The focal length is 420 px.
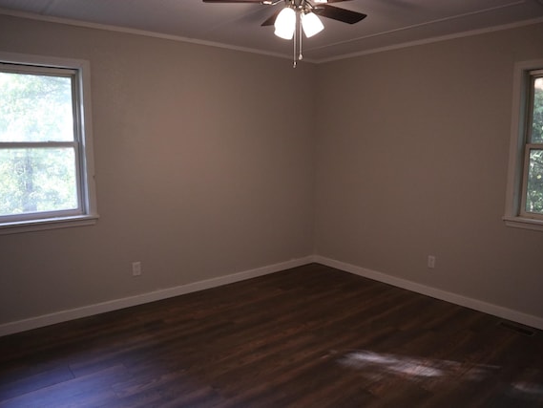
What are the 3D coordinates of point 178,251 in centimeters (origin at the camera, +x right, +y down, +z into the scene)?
(-92, 47, 412)

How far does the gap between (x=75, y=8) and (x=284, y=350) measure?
2902 mm

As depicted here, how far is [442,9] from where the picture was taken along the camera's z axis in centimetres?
300

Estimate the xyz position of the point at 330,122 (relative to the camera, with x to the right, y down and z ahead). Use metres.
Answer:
(0.70, -0.96, 4.95)

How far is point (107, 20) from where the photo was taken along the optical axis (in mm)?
3313

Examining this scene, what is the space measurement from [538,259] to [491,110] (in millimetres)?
1297

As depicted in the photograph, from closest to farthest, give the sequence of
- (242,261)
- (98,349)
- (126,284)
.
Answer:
1. (98,349)
2. (126,284)
3. (242,261)

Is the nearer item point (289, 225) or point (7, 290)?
point (7, 290)

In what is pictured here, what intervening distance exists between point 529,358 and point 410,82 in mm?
2610

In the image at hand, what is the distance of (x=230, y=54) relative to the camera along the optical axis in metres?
4.24

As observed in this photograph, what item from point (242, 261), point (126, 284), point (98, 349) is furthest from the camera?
point (242, 261)

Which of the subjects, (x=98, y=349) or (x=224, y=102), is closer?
(x=98, y=349)

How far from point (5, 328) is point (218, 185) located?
7.23ft

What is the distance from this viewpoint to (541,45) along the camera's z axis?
10.7ft

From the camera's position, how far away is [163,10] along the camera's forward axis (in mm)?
3037

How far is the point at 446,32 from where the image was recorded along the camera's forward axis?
3686 mm

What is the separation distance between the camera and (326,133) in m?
5.01

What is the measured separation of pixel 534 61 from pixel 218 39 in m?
2.70

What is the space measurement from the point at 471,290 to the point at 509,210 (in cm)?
82

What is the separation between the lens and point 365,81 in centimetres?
453

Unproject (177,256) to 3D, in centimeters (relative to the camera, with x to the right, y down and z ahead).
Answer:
(-94, 52, 411)

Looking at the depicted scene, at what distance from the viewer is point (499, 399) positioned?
2500 millimetres

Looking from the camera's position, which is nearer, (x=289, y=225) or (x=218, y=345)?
(x=218, y=345)
